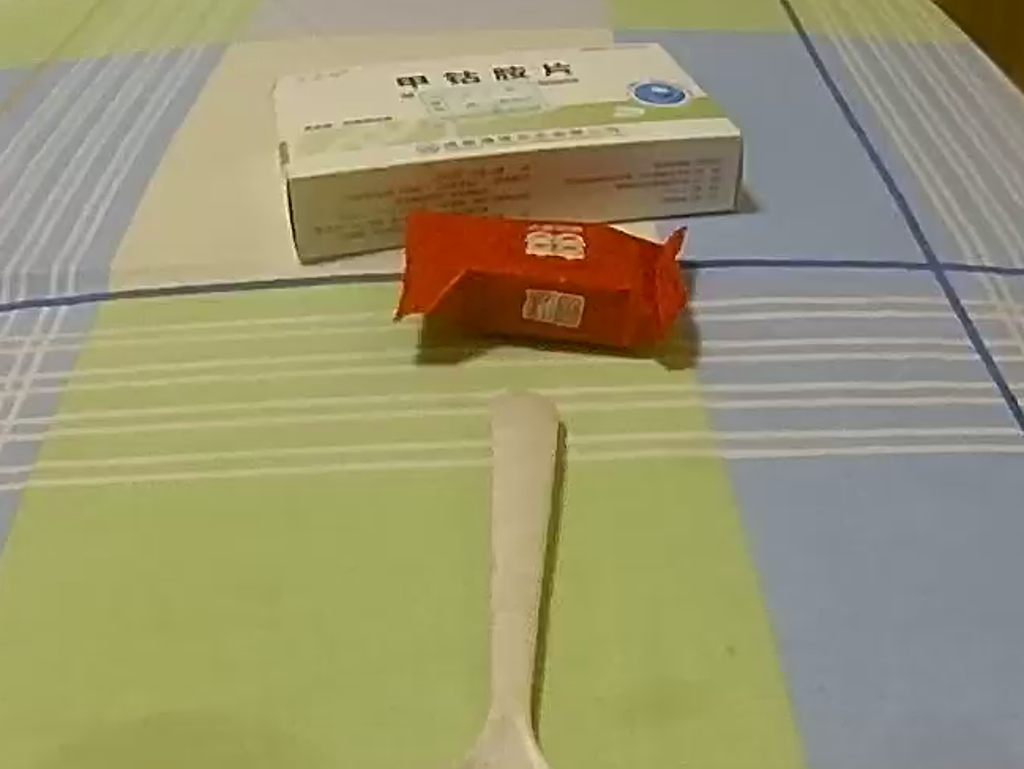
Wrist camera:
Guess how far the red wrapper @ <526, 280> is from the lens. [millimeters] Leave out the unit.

264

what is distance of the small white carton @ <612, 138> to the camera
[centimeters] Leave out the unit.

29.7

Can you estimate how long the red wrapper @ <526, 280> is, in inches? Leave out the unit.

2.6

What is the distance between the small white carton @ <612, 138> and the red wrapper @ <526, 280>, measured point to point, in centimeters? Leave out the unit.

6.3

